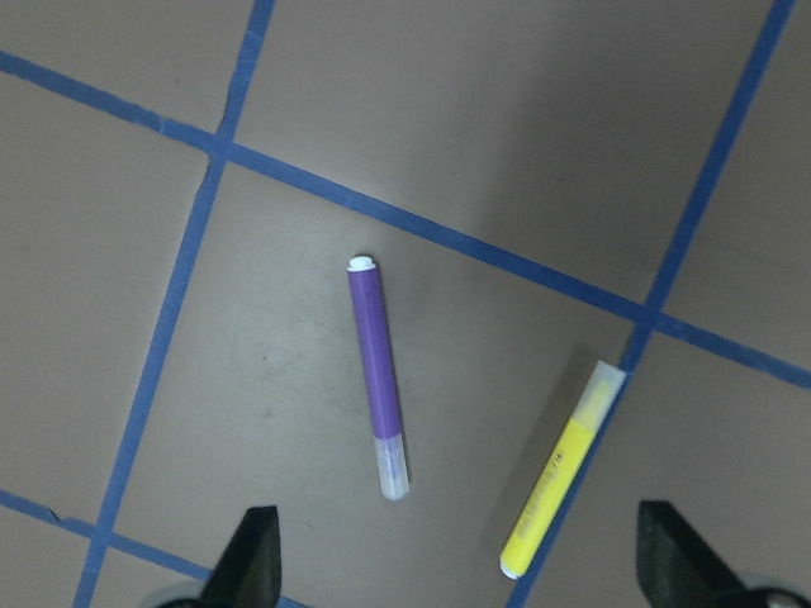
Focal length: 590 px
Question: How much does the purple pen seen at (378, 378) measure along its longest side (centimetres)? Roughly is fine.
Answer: 14

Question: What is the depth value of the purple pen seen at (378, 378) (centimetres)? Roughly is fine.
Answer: 31

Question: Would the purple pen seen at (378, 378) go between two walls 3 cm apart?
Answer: yes

